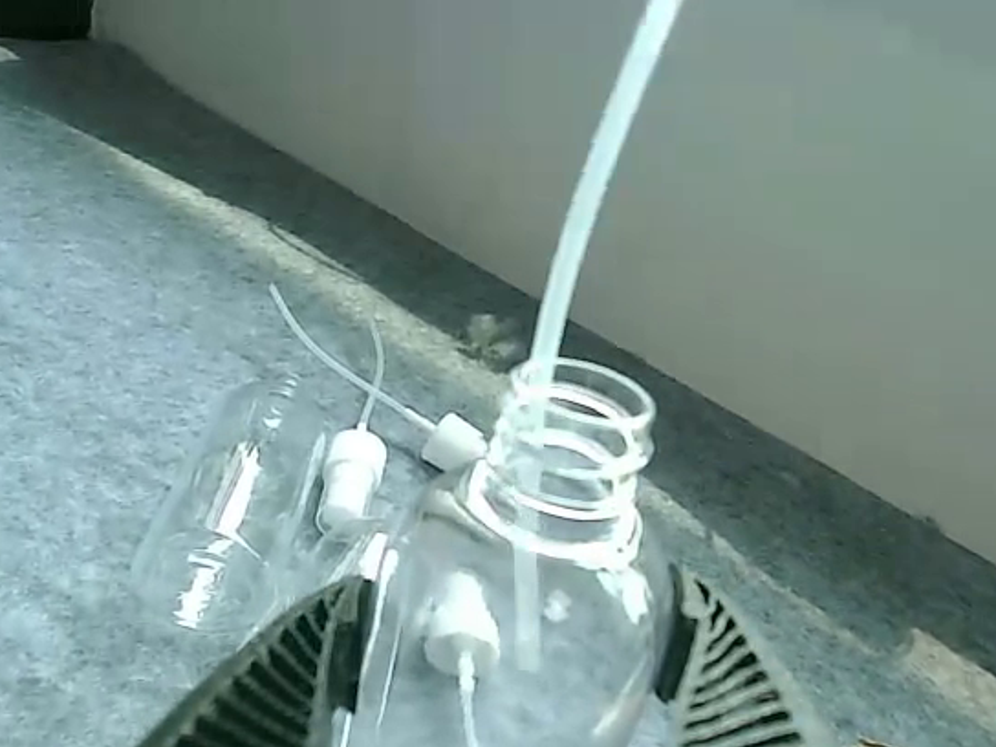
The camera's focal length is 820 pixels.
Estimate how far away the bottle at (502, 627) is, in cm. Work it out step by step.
Actual size ~ 4.5 cm
Edges: (375, 600), (658, 661)
Size in pixels = sqrt((658 - 375)**2 + (661 - 600)**2) = 289 px
Depth = focal length * actual size / size in pixels = 820 * 4.5 / 289 = 12.8 cm
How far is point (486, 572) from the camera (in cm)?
12.2
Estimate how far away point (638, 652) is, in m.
0.124
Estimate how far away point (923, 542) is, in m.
0.418
